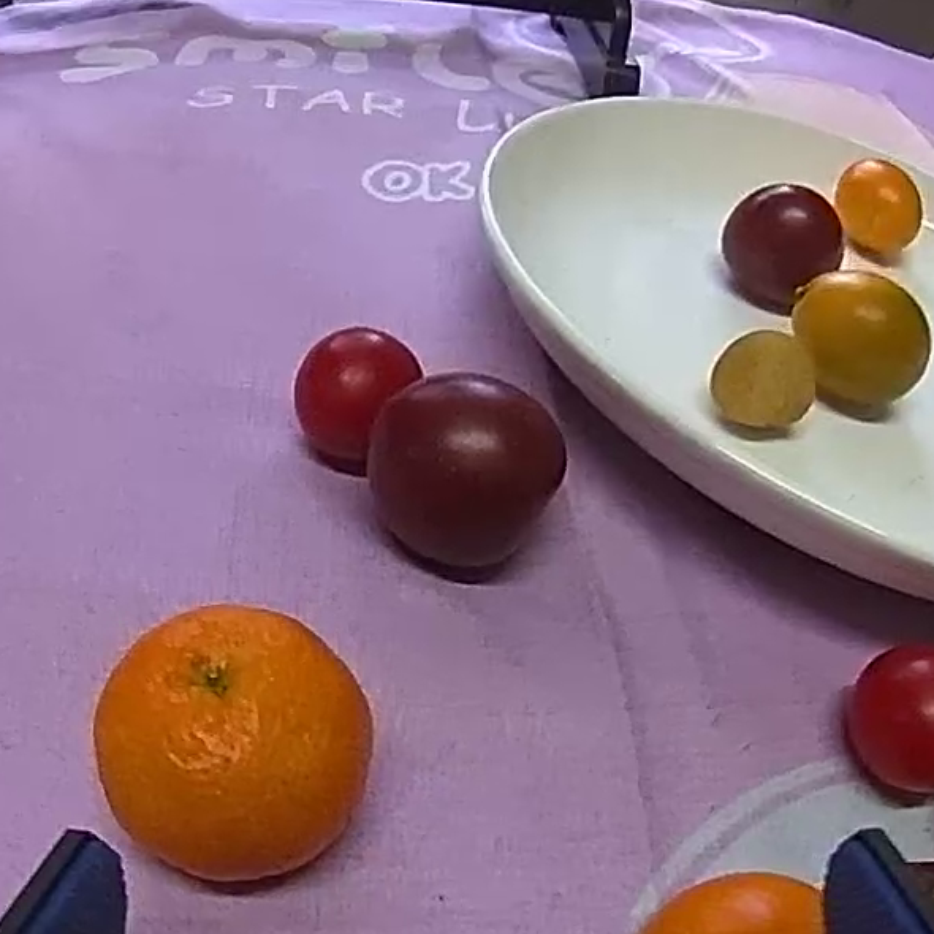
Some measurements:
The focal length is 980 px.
[request] Would the red tomato seen at 922,713 have to move leftward in the image to sit directly above or below the dark purple tomato seen at 464,463?
[reply] Yes
[request] If the dark purple tomato seen at 464,463 were nudged slightly to the left from the camera's view, would the dark purple tomato seen at 464,463 and the red tomato seen at 922,713 end up closer together or further apart?
[reply] Further apart
[request] With a dark bar growing down from the image's top, would the dark purple tomato seen at 464,463 stay uncovered longer than the red tomato seen at 922,713?
[reply] No
